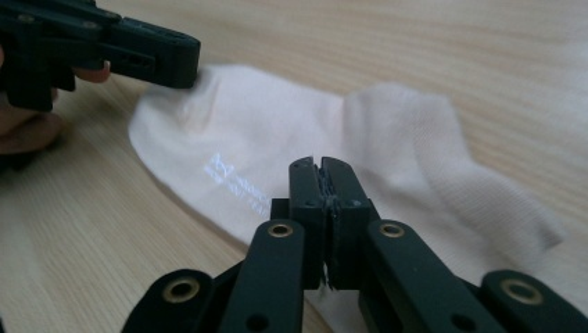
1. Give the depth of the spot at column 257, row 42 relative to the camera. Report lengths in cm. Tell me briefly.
Along the camera's viewing axis, the spot at column 257, row 42 is 20.2 cm out.
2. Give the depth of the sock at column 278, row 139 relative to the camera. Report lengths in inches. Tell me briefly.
The distance between the lens and the sock at column 278, row 139 is 5.4 in.
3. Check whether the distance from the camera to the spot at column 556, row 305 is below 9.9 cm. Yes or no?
yes
